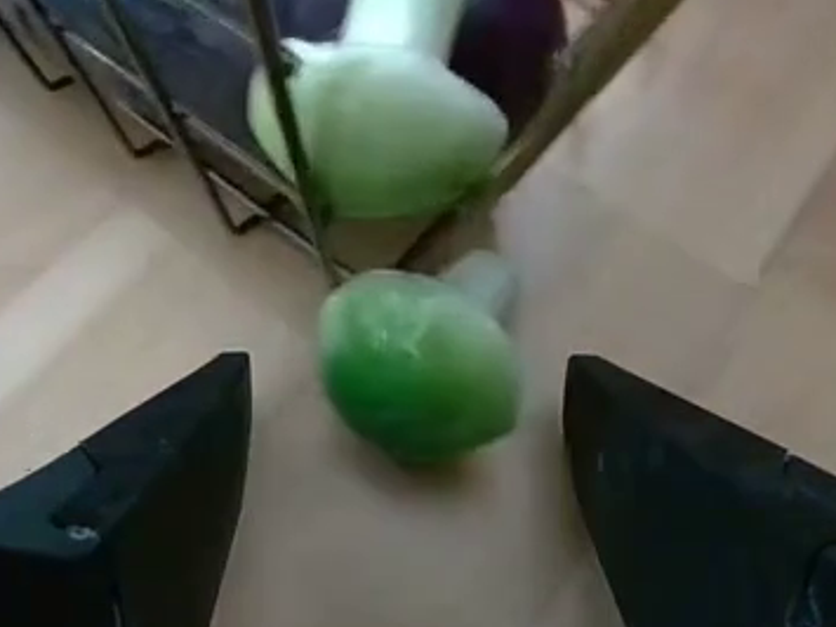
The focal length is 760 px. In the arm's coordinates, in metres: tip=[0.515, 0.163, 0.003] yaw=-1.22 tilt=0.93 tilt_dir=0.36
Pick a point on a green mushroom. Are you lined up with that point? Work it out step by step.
Green mushroom: pixel (413, 359)
Where the gripper would land if it went straight down: (409, 394)
Offset right in the image ≈ 0.000 m
Offset up in the image ≈ -0.003 m
Image right, in the arm's axes = (cos(yaw), sin(yaw)) = (cos(-1.22), sin(-1.22)) = (0.344, -0.939)
Image up, in the arm's axes = (-sin(yaw), cos(yaw)) = (0.939, 0.344)
Move = offset right × image right + offset up × image up = 0.000 × (0.344, -0.939) + (-0.003) × (0.939, 0.344) = (-0.003, -0.001) m
Goal = tip + move = (0.515, 0.163) + (-0.003, -0.001) = (0.512, 0.162) m
Length of the move = √((-0.003)² + (-0.001)²) = 0.003 m
Lined up (within 0.02 m)? 0.003 < 0.02, so yes
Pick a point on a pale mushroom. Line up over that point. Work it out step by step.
Pale mushroom: pixel (380, 102)
Where the gripper would land if it went straight down: (409, 394)
Offset right in the image ≈ -0.005 m
Offset up in the image ≈ 0.017 m
Image right, in the arm's axes = (cos(yaw), sin(yaw)) = (cos(-1.22), sin(-1.22)) = (0.344, -0.939)
Image up, in the arm's axes = (-sin(yaw), cos(yaw)) = (0.939, 0.344)
Move = offset right × image right + offset up × image up = -0.005 × (0.344, -0.939) + 0.017 × (0.939, 0.344) = (0.014, 0.011) m
Goal = tip + move = (0.515, 0.163) + (0.014, 0.011) = (0.529, 0.174) m
Length of the move = √(0.014² + 0.011²) = 0.018 m
Already lined up (within 0.02 m)? 0.018 < 0.02, so yes
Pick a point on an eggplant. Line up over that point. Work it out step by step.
Eggplant: pixel (523, 5)
Where the gripper would land if it went straight down: (409, 394)
Offset right in the image ≈ 0.014 m
Offset up in the image ≈ 0.035 m
Image right, in the arm's axes = (cos(yaw), sin(yaw)) = (cos(-1.22), sin(-1.22)) = (0.344, -0.939)
Image up, in the arm's axes = (-sin(yaw), cos(yaw)) = (0.939, 0.344)
Move = offset right × image right + offset up × image up = 0.014 × (0.344, -0.939) + 0.035 × (0.939, 0.344) = (0.038, -0.001) m
Goal = tip + move = (0.515, 0.163) + (0.038, -0.001) = (0.553, 0.162) m
Length of the move = √(0.038² + (-0.001)²) = 0.038 m
Already lined up (within 0.02 m)? 0.038 ≥ 0.02, so no
